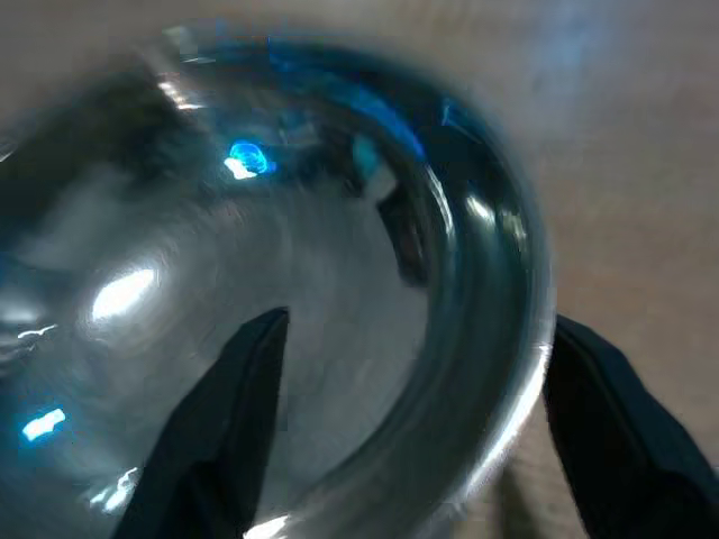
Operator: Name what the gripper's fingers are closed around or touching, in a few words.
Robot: The rim of a shiny metal bowl.
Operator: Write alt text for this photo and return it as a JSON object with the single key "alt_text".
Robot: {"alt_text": "Close-up of a shiny metal bowl on a brownish surface, with a dark gripper finger on either side of its rim."}
Operator: Ranking the surface at 322,371 and the bowl located at 201,257 by distance from the camera, which comes out farther?
Robot: The bowl located at 201,257
Operator: I'm trying to tell which is farther from the camera, the surface at 633,420 or the surface at 276,258.
Robot: The surface at 276,258
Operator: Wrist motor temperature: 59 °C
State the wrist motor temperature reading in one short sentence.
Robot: The wrist motor temperature is 59 °C.
Operator: Report the point-to-point distance between the surface at 276,258 and the bowl located at 201,257. Report lengths in mm.
Robot: 30mm
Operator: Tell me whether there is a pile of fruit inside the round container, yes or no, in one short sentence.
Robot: No, there is no fruit inside it.
Operator: The surface at 275,245 — depth in mm?
Robot: 162mm
